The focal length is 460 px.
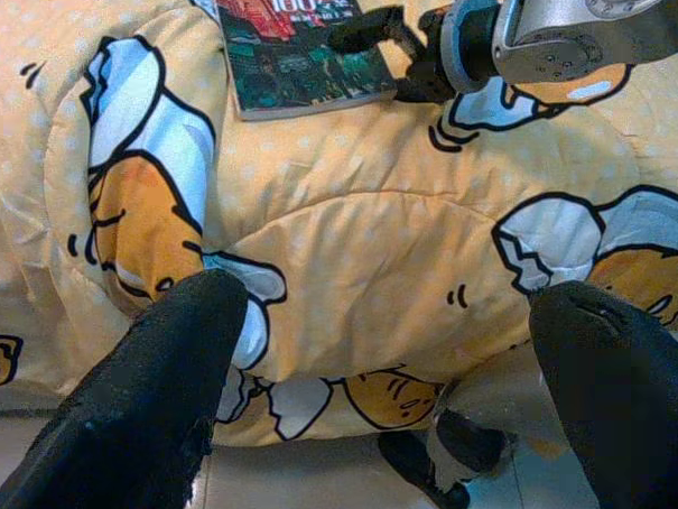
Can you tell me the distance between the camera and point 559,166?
0.409 m

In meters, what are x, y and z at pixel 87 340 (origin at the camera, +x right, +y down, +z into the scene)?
(-0.231, 0.079, 0.426)

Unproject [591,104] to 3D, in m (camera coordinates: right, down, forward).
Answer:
(0.241, -0.143, 0.432)

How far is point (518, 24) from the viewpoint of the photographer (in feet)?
0.980

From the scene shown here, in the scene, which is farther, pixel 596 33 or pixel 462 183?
pixel 462 183

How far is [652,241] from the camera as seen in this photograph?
0.428 m

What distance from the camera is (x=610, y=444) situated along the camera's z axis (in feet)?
0.235

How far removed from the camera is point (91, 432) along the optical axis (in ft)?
0.183

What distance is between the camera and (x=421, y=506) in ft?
2.584

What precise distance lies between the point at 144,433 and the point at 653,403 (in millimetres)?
71

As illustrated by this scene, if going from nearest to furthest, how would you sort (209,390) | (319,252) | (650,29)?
(209,390), (650,29), (319,252)

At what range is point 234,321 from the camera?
0.311ft

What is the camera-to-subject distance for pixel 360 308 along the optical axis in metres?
0.425

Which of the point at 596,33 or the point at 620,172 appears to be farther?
the point at 620,172

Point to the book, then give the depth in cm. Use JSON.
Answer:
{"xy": [287, 47], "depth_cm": 43.0}

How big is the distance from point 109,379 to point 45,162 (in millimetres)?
360

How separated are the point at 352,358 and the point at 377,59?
0.289m

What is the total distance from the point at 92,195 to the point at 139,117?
74mm
